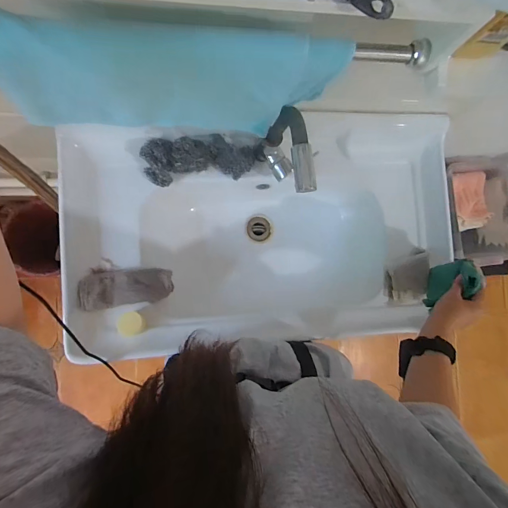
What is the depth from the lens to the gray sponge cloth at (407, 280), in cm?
71.0
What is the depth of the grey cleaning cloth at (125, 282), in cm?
62.2
